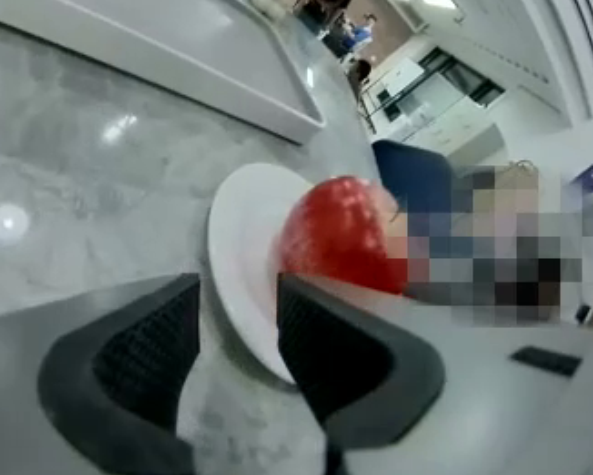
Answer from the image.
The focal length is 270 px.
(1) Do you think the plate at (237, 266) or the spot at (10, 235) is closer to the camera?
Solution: the spot at (10, 235)
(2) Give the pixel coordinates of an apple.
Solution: (348, 233)
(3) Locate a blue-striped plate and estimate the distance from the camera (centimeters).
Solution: I can't answer that: there isn't a blue-striped plate in the photo.
